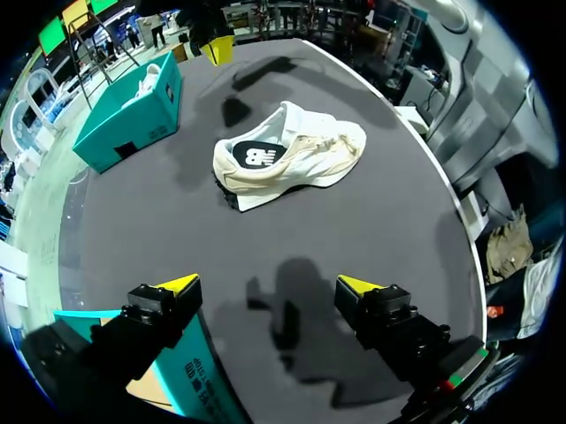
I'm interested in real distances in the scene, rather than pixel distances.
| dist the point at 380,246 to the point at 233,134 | 14.7 inches. |
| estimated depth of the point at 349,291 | 3.4 inches. |
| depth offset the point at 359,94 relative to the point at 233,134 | 2.8 inches. |
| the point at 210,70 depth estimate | 21.1 inches. |
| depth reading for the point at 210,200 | 12.7 inches. |
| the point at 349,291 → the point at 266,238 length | 8.6 inches. |
